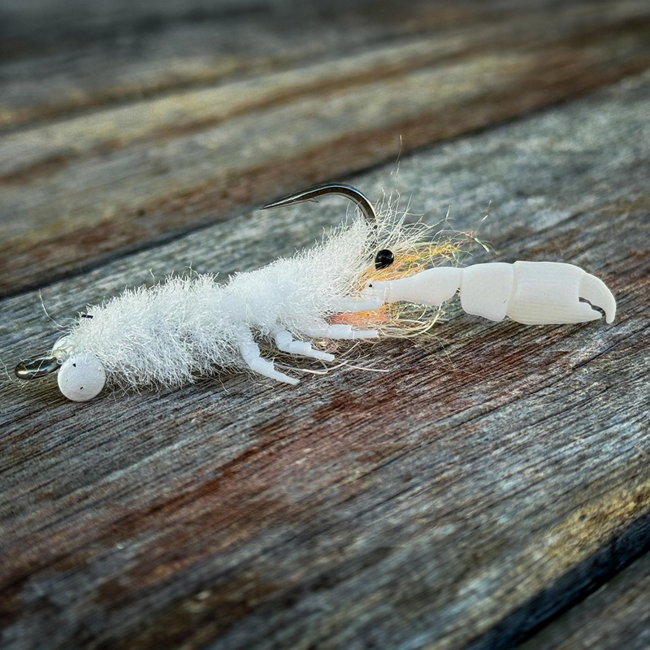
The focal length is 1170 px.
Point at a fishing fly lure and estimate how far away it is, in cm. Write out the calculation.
Location: (304, 305)
Edges: (15, 370), (600, 281)
Span in the image = √((600 − 15)² + (370 − 281)²) = 592 px
Physical span ≈ 6.4 cm
Depth = focal length × physical span ÷ span in the image = 1170 × 6.4 ÷ 592 = 12.6 cm
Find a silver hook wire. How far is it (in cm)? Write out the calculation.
Location: (326, 192)
Edges: (262, 205), (371, 203)
Span in the image = √((371 − 262)² + (205 − 203)²) = 109 px
Physical span ≈ 1.2 cm
Depth = focal length × physical span ÷ span in the image = 1170 × 1.2 ÷ 109 = 12.9 cm
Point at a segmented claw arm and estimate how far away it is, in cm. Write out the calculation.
Location: (506, 291)
Edges: (362, 291), (613, 298)
Span in the image = √((613 − 362)² + (298 − 291)²) = 251 px
Physical span ≈ 2.7 cm
Depth = focal length × physical span ÷ span in the image = 1170 × 2.7 ÷ 251 = 12.6 cm
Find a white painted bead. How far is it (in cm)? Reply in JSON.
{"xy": [81, 377], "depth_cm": 12.1}
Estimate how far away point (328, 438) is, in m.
0.115
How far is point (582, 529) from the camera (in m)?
0.105
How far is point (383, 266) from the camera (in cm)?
13.1
